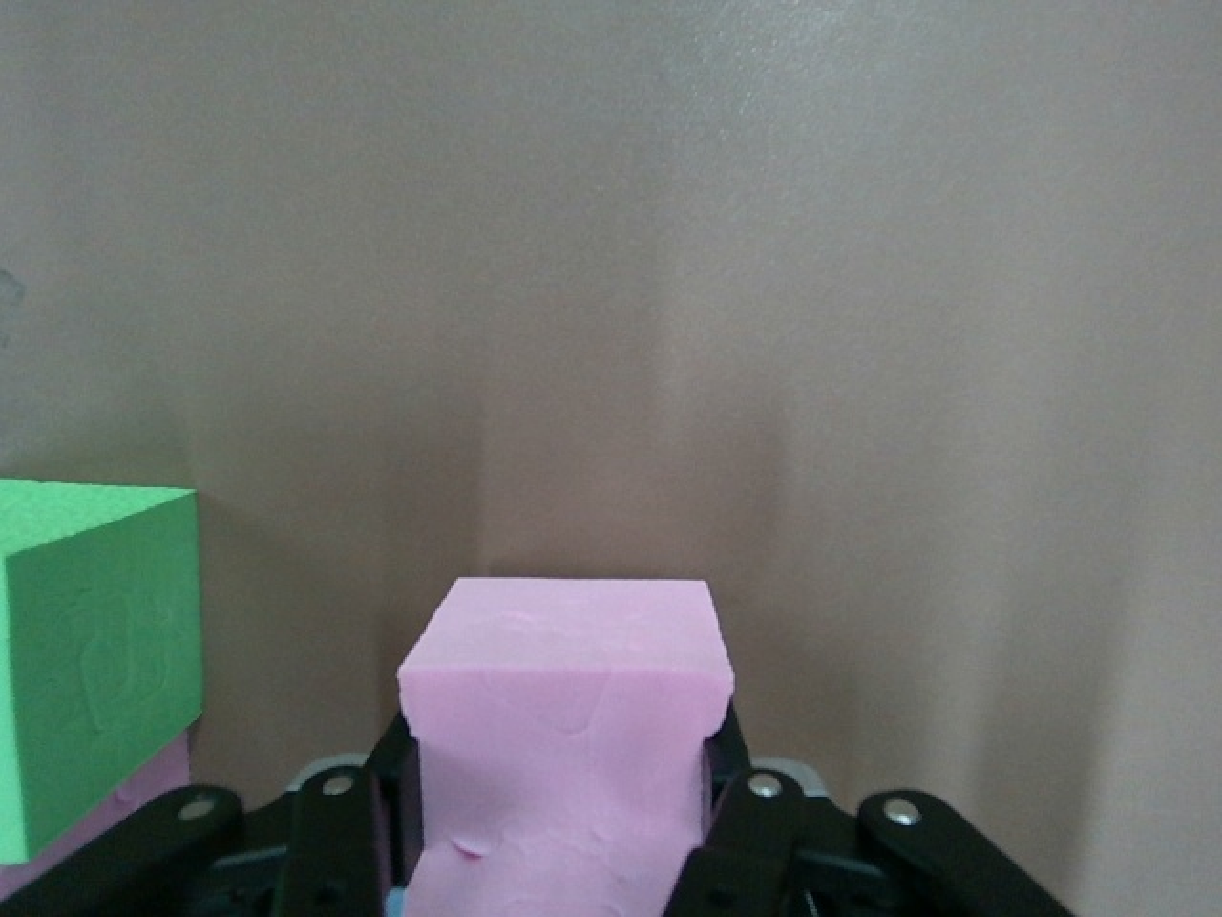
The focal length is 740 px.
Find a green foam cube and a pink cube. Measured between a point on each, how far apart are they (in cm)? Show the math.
Green foam cube: pixel (86, 660), depth ≈ 15.1 cm
Pink cube: pixel (568, 744), depth ≈ 13.3 cm
Offset in the image plane ≈ 10.1 cm
Depth offset = 15.1 - 13.3 = 1.8 cm
Total distance = √(offset in the image plane² + depth offset²) = √(10.1² + 1.8²) = 10.3 cm
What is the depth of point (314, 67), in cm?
17.1
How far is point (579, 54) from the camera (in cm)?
17.0
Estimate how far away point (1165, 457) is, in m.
0.183
